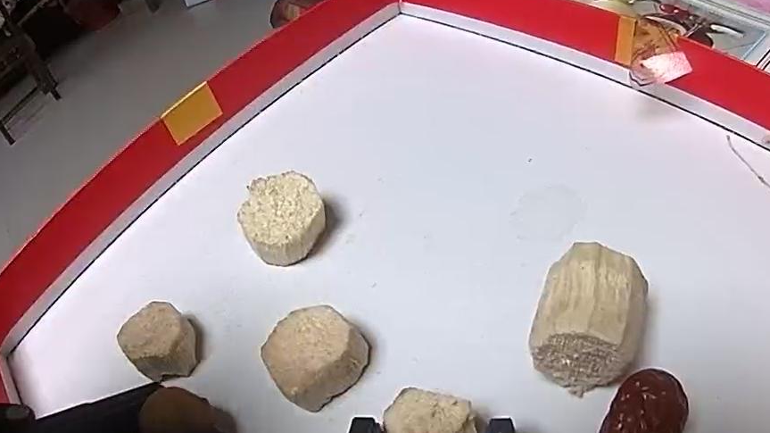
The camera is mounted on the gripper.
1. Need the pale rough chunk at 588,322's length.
Roughly 1.4 in.
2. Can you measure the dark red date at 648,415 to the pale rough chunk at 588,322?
It's about 1.0 in.
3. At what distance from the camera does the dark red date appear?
4.4 in.
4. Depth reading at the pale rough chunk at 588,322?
Depth: 4.6 in.
